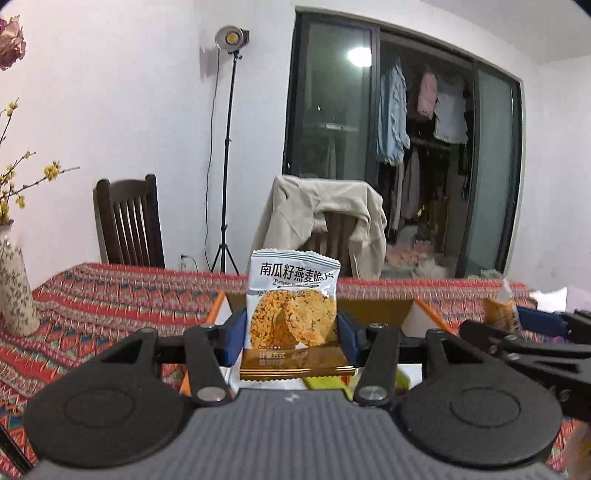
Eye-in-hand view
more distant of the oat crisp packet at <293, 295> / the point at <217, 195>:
The point at <217, 195>.
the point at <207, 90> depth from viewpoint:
5 ft.
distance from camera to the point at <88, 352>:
1 ft.
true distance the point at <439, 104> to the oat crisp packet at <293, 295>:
10 ft.
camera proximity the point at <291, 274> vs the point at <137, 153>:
The point at <291, 274>.
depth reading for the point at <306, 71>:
6 ft.
